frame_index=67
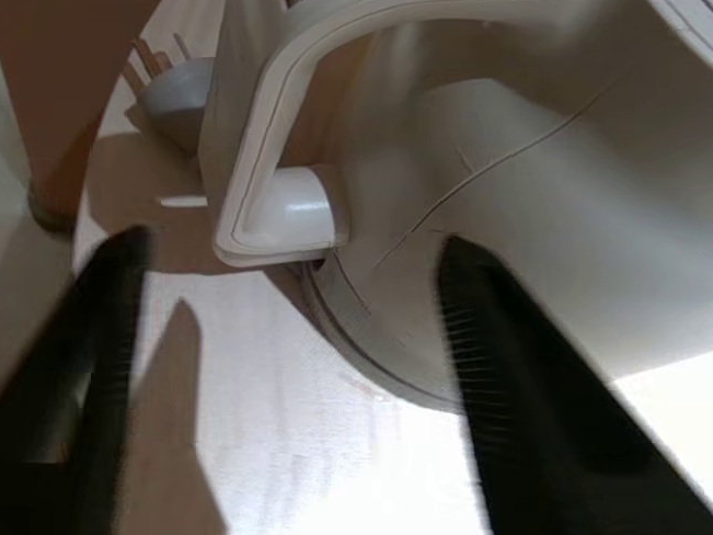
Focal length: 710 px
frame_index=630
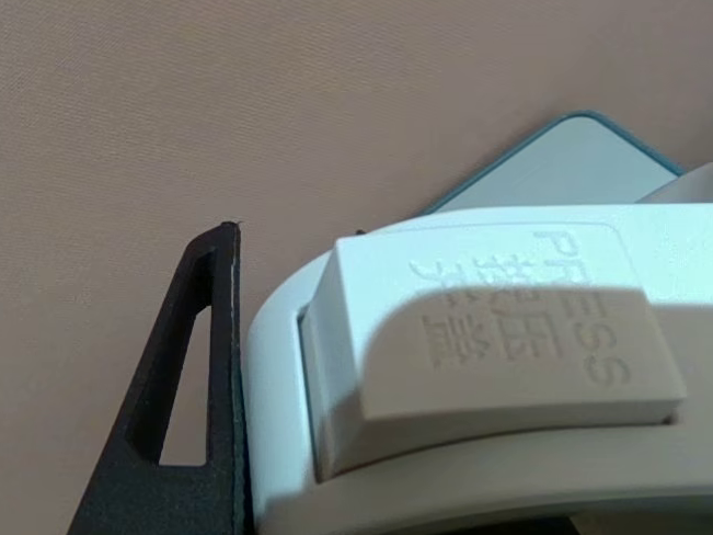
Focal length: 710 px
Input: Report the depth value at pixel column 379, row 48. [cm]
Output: 32.8 cm.
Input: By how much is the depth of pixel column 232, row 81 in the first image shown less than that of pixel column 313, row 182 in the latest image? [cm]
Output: 16.3 cm.
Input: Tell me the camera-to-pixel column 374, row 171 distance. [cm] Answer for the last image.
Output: 36.9 cm.
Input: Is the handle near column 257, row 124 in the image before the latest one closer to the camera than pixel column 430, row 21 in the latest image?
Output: Yes.
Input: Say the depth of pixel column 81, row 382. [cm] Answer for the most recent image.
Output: 35.5 cm.
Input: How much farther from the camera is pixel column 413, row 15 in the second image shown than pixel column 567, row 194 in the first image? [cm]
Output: 14.4 cm.
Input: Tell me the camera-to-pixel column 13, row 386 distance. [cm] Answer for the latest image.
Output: 33.6 cm.
